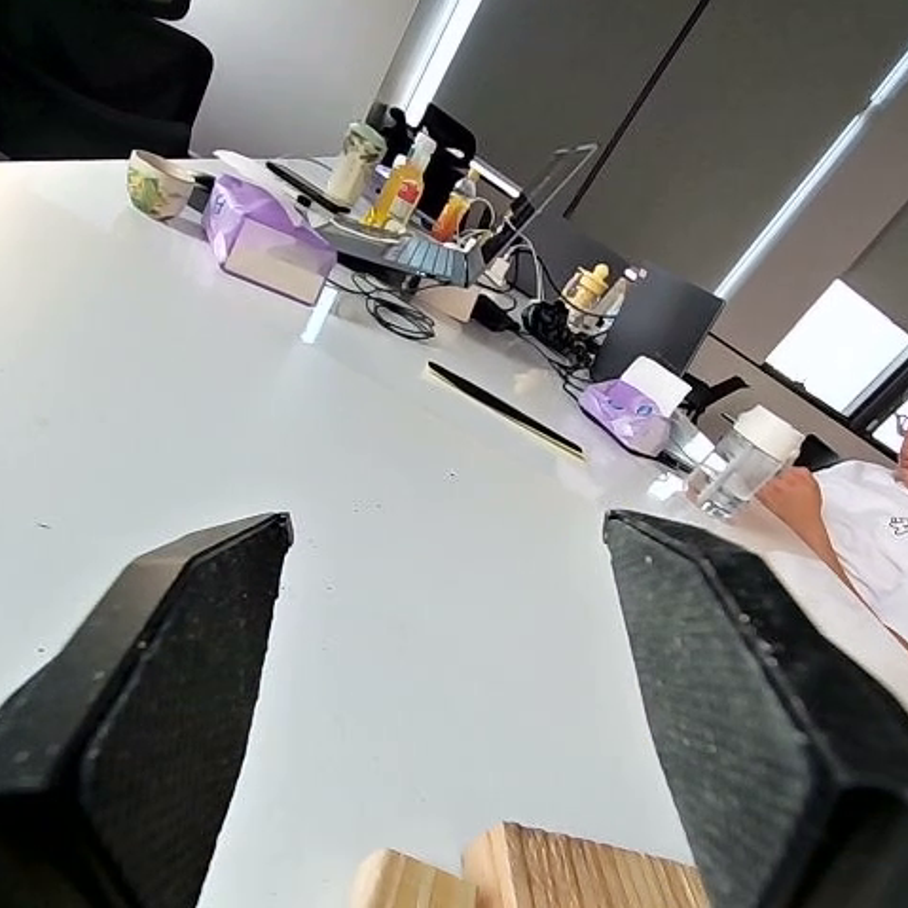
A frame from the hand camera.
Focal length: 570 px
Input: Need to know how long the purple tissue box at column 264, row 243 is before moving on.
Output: Judging from the image, the purple tissue box at column 264, row 243 is about 12.4cm long.
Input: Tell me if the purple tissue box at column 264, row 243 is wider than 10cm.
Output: no
